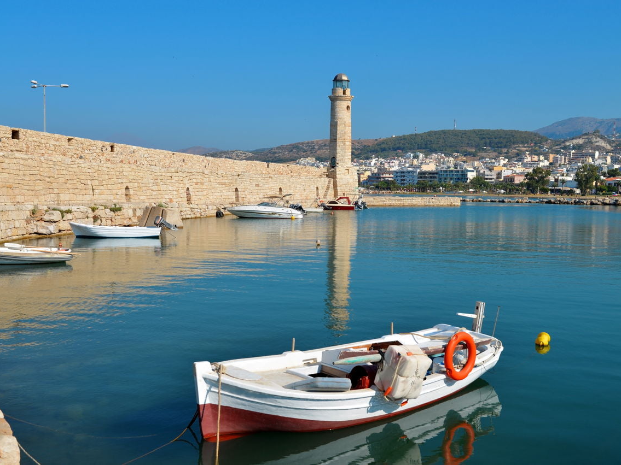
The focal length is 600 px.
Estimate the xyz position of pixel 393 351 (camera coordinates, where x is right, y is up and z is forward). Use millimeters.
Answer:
(748, -1074, 5389)

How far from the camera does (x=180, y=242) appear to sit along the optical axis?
18.6 meters

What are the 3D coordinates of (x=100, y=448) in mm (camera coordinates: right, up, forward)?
(-1717, -1771, 4916)

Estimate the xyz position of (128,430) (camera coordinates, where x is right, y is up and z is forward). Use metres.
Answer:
(-1.59, -1.73, 5.25)

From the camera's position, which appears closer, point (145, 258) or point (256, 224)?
point (145, 258)

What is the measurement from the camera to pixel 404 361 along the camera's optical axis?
5286 mm

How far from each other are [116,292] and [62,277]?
195 cm

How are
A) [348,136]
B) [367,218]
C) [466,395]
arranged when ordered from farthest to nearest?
[348,136], [367,218], [466,395]

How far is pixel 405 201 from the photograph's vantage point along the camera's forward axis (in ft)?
180

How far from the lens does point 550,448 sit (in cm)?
511

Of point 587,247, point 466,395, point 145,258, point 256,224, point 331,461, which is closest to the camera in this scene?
point 331,461

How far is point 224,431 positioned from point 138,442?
715 mm

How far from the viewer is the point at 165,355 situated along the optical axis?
7.20 metres

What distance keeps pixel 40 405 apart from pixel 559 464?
463cm

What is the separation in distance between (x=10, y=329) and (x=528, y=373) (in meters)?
6.60

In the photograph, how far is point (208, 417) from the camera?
4997 mm

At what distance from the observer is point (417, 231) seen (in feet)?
83.0

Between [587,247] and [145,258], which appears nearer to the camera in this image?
[145,258]

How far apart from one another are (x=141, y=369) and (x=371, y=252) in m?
11.6

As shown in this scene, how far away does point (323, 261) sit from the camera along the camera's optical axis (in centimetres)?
1522

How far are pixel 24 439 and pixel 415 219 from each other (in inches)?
1213

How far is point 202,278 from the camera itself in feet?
40.5

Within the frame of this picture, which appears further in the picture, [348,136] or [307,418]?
[348,136]
